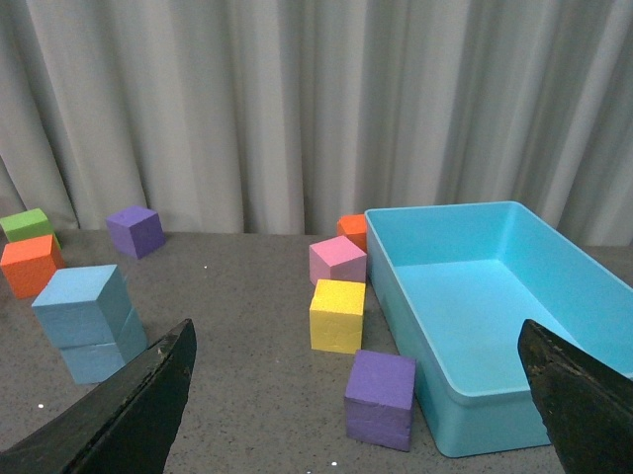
pre-approach gripper alignment for the purple cube at <380, 398>: 0.046 meters to the right; 0.218 meters down
